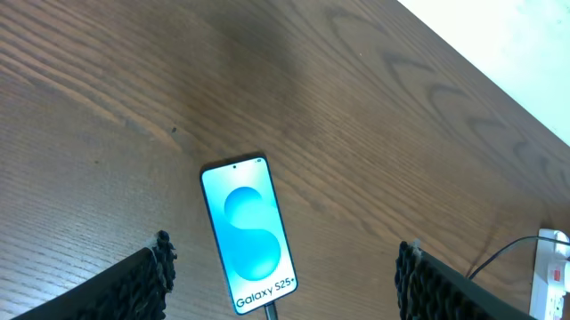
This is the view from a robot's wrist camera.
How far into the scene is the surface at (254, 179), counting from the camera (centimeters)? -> 31.2 centimeters
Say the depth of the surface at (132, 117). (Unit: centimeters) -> 27.8 centimeters
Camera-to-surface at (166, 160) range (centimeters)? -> 28.8 centimeters
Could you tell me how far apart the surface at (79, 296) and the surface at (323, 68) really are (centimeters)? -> 35.9 centimeters
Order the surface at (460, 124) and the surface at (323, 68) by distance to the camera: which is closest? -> the surface at (323, 68)
